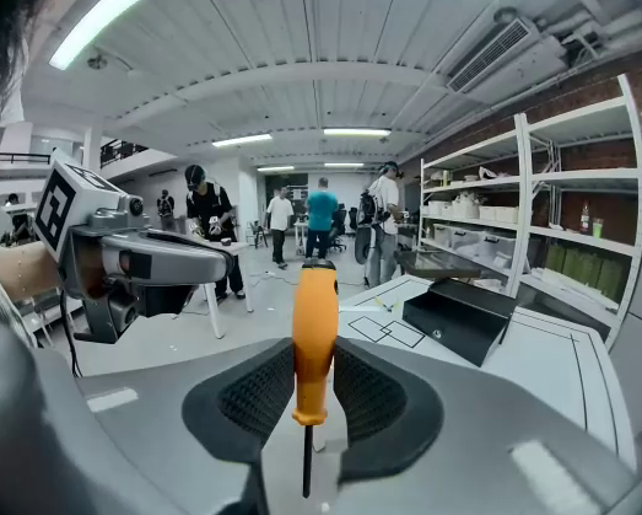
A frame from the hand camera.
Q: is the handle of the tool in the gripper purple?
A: no, it's orange
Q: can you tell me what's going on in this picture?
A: a gripper holds up a screwdriver in a busy workshop-like room, with several people standing around and shelves along the right side.
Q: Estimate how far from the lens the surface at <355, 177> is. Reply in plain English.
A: The camera is separated from the surface at <355, 177> by 18.2 ft.
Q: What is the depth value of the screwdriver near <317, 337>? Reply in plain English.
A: Relative to the camera, the screwdriver near <317, 337> sits at a depth of 0.3 ft.
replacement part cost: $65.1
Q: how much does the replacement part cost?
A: $65.1
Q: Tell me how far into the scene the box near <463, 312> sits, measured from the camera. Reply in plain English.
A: The z-distance from the camera to the box near <463, 312> is 1.4 ft.
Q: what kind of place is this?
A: an indoor workshop or lab
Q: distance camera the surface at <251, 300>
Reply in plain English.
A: The depth of the surface at <251, 300> is 6.4 ft.
